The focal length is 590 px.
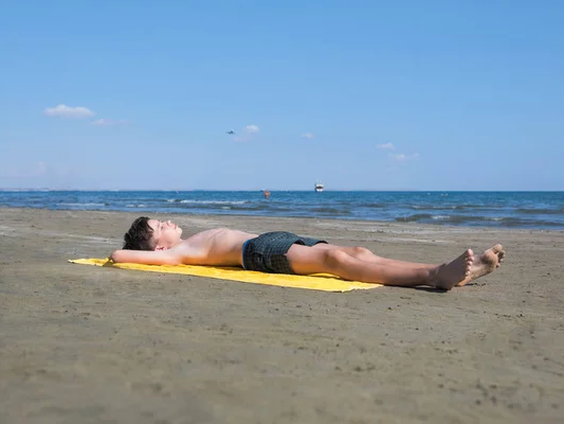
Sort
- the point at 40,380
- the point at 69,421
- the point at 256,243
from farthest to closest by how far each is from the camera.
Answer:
the point at 256,243, the point at 40,380, the point at 69,421

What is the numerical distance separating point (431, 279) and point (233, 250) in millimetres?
1959

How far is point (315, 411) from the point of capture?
2152 millimetres

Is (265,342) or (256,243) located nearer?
(265,342)

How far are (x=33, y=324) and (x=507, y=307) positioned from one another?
3.30 meters

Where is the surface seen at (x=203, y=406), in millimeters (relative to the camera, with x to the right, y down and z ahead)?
(-287, 711, 2173)

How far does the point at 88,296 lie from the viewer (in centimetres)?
443

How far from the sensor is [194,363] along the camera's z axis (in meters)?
2.69

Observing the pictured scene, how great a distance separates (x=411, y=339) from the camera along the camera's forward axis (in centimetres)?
332

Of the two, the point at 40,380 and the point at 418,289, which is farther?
the point at 418,289

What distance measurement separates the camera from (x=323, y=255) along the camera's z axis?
18.0 feet

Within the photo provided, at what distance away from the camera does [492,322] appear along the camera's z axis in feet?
12.7

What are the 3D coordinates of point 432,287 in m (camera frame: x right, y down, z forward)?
(1.35, 0.68, 5.38)

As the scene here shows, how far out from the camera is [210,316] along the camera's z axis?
3800 millimetres

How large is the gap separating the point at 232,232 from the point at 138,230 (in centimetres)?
97

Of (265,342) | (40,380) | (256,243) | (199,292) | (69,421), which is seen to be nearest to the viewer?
(69,421)

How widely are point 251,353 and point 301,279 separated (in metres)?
2.57

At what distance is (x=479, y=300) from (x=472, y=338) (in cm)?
150

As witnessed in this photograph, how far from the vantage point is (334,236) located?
12585 millimetres

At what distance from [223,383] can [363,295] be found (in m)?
2.60

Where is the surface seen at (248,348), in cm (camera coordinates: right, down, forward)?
(-17, 68, 298)

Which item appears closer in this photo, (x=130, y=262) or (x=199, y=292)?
(x=199, y=292)

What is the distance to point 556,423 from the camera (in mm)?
2159
